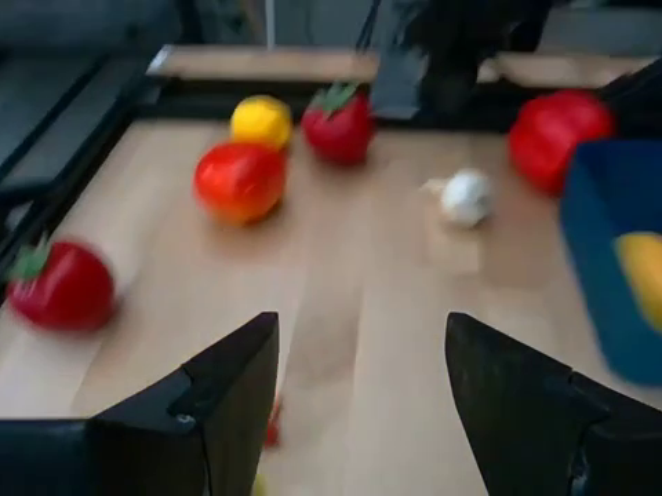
Work out how far the point at (57, 28) is from the camera's viewpoint.
=> 2583 millimeters.
Between the point at (57, 28) and the point at (624, 386), how far is it?
=> 3221 millimeters.
Which has the larger depth value, the point at (83, 226) or the point at (182, 302)?
=> The point at (83, 226).
